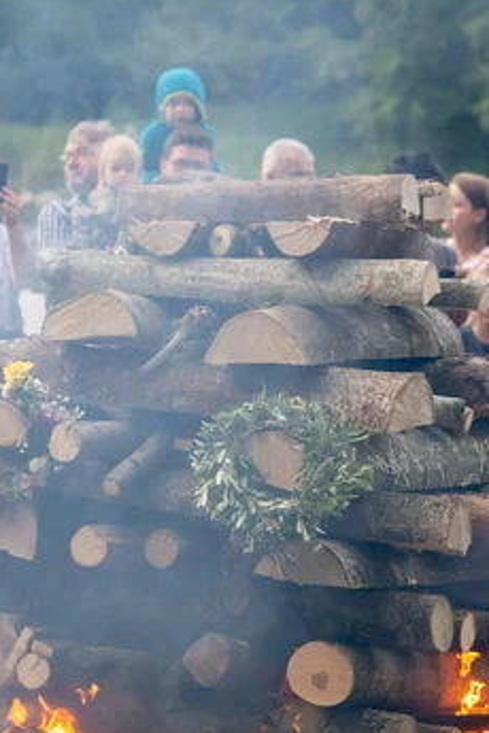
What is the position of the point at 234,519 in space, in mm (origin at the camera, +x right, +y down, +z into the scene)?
(-23, 373, 9214)

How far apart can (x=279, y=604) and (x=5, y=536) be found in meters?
0.78

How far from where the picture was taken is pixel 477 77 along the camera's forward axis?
79531mm

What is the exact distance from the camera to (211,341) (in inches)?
383

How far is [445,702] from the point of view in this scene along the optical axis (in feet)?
33.0

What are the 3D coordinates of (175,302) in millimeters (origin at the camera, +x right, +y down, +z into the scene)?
(-184, -170, 10086)

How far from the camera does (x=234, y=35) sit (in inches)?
2567

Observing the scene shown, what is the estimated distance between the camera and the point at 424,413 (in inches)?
376

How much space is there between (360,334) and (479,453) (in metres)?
0.88

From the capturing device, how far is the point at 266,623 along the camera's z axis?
31.6 ft

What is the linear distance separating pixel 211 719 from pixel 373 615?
489mm

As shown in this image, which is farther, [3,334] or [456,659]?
[3,334]

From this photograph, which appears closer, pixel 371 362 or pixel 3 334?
pixel 371 362

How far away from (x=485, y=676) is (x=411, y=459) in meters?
1.13

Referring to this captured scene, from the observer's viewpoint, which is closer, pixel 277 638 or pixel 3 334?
pixel 277 638

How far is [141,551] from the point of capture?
9.72m

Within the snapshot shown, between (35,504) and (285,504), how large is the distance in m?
0.99

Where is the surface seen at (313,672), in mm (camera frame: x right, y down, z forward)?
(172, 762, 9399)

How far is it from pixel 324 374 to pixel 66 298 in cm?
118

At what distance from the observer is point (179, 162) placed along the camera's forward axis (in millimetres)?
16213

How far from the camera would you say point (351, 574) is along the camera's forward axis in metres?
9.32
